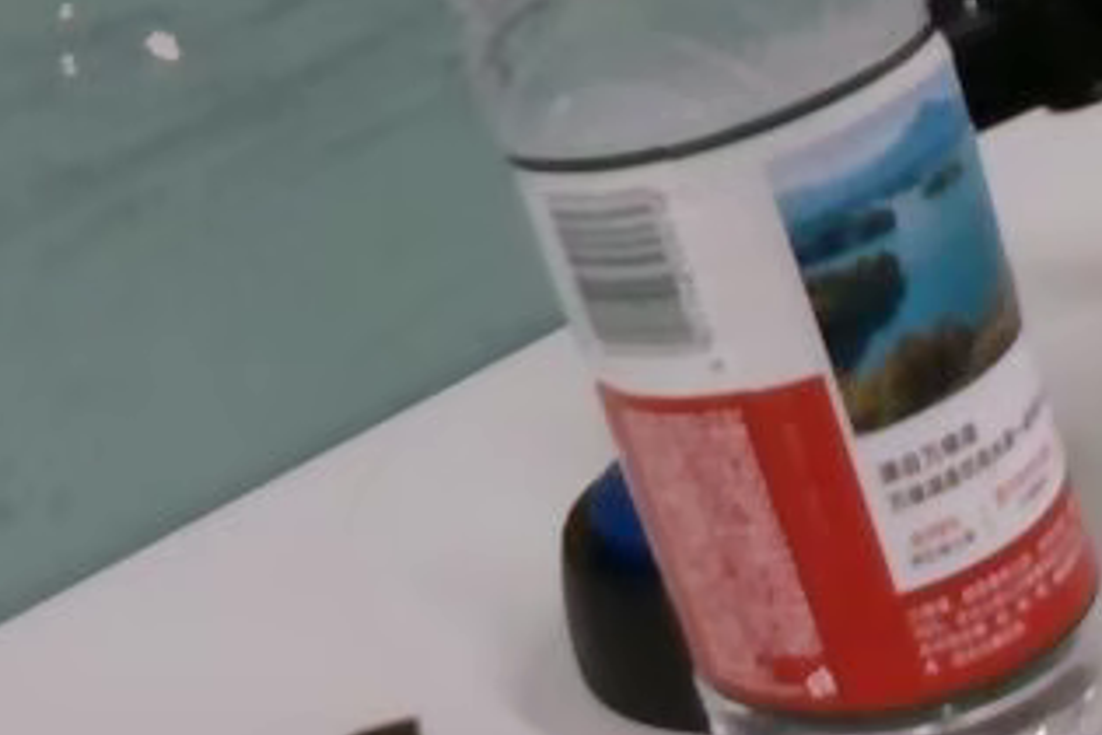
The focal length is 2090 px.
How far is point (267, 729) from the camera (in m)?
0.451
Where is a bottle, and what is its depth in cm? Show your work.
Position in the image: (711, 64)
Edge pixels: (523, 195), (941, 45)
Span in the image = √((941 − 523)² + (195 − 45)²) = 444 px
Physical span ≈ 6.1 cm
Depth = focal length × physical span / span in the image = 2090 × 6.1 / 444 = 28.7 cm
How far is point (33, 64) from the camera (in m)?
0.548
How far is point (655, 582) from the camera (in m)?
0.388
